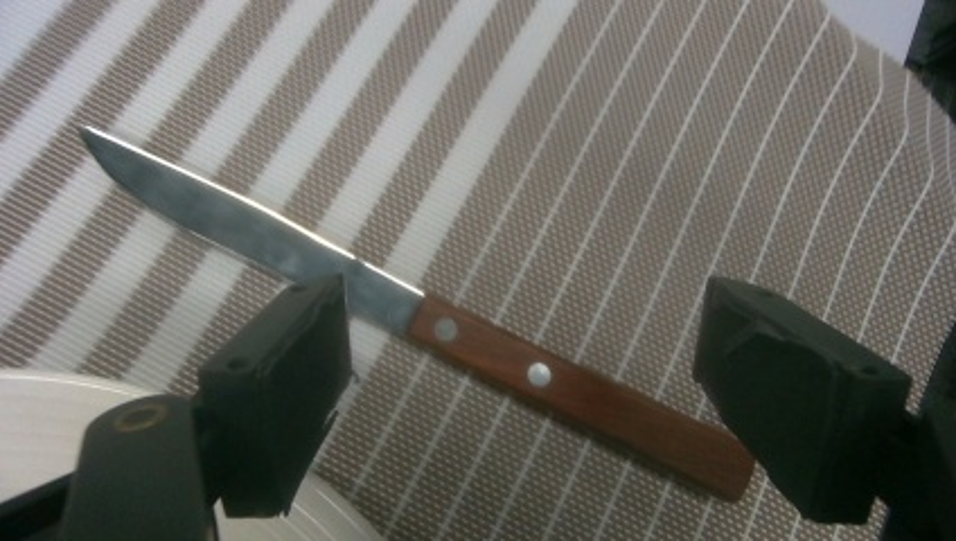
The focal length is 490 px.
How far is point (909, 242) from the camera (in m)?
0.165
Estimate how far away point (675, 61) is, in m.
0.169
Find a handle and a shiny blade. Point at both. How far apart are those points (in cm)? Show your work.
Handle: at (682, 445), depth ≈ 13.7 cm
Shiny blade: at (224, 217), depth ≈ 14.4 cm
Difference in the image plane ≈ 14.7 cm
Depth difference = 14.4 − 13.7 = 0.7 cm
Total distance = √(difference in the image plane² + depth difference²) = √(14.7² + 0.7²) = 14.7 cm
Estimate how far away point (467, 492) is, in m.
0.134
